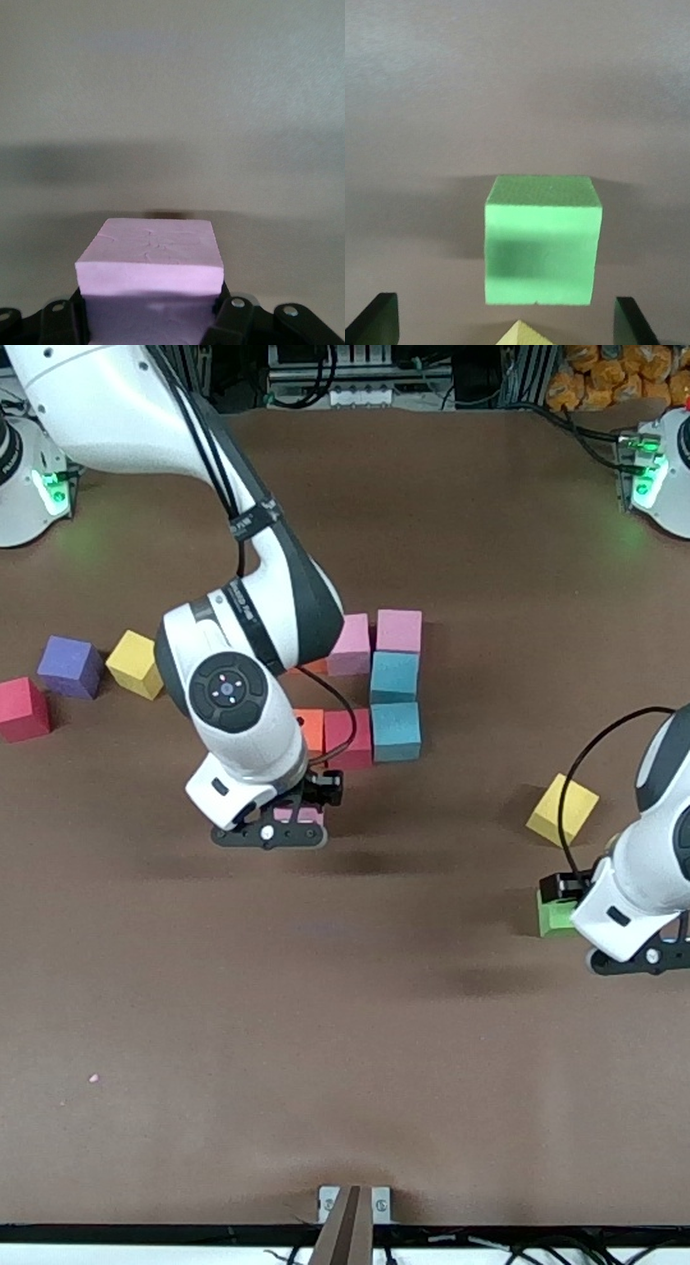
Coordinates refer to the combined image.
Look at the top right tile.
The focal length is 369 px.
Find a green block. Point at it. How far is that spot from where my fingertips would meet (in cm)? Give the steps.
Where the fingertips would meet: pixel (507, 315), depth ≈ 16.4 cm
Green block: pixel (541, 240), depth ≈ 19.3 cm
Forward = object depth - fingertip depth = 19.3 - 16.4 = 2.9 cm
Right of the fingertips ≈ 1.6 cm
Down from the fingertips ≈ -2.9 cm
Total distance = √(forward² + right² + down²) = √(2.9² + 1.6² + (-2.9)²) = 4.4 cm
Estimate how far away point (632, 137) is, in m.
0.237
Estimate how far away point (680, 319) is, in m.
0.272
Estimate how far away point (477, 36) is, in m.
0.223
